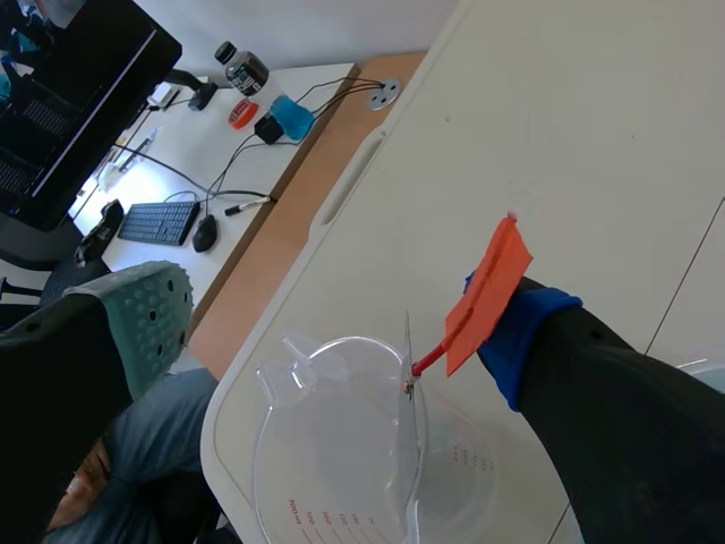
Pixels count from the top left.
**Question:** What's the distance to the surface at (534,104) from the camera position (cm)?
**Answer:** 32.6

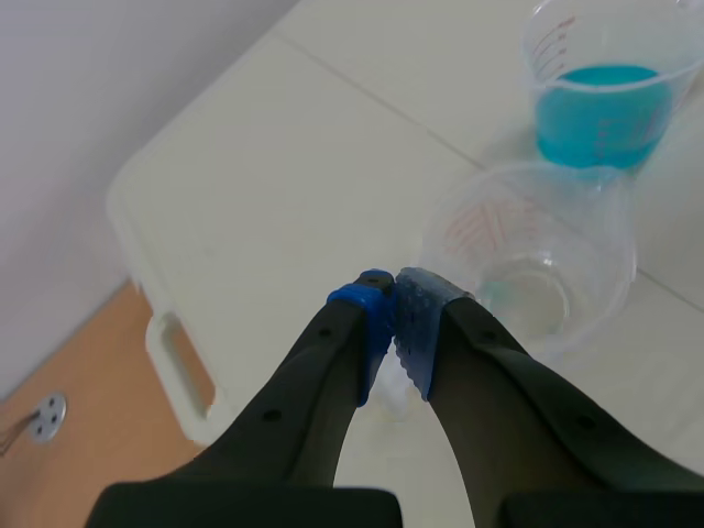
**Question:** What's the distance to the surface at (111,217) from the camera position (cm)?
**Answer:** 47.9

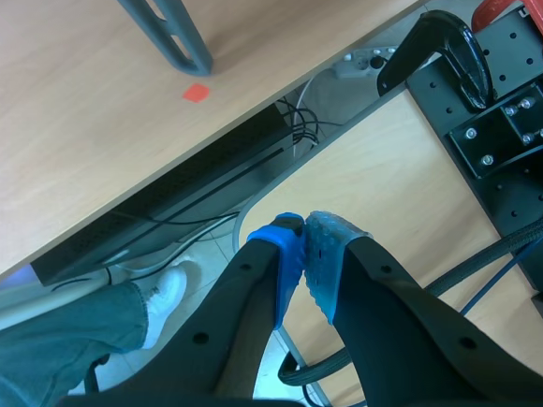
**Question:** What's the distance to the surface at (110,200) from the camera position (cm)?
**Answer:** 41.9

